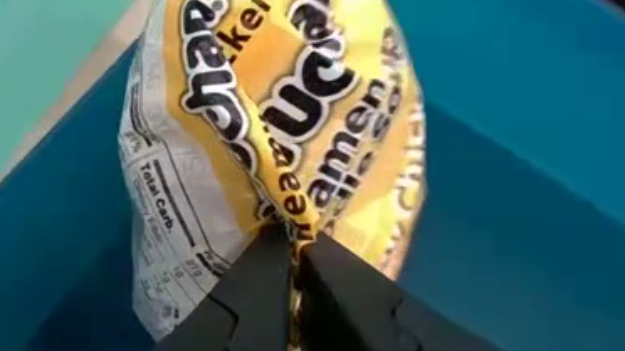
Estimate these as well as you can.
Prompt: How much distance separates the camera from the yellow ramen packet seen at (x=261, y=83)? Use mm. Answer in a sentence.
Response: The yellow ramen packet seen at (x=261, y=83) lies at roughly 106 millimeters from the camera.

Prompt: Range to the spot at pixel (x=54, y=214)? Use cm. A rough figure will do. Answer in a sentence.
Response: From where the picture was taken, the spot at pixel (x=54, y=214) is about 13 centimeters away.

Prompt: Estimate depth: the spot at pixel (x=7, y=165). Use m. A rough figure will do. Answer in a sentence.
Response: Relative to the camera, the spot at pixel (x=7, y=165) sits at a depth of 0.17 meters.

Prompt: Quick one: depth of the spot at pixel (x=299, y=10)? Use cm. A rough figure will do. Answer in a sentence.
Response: The spot at pixel (x=299, y=10) is at a depth of 11 centimeters.

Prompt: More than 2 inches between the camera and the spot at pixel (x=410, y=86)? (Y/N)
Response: Y

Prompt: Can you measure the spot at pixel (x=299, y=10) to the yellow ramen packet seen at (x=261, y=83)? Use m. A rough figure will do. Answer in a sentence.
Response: The straight-line distance between the spot at pixel (x=299, y=10) and the yellow ramen packet seen at (x=261, y=83) is 0.02 meters.

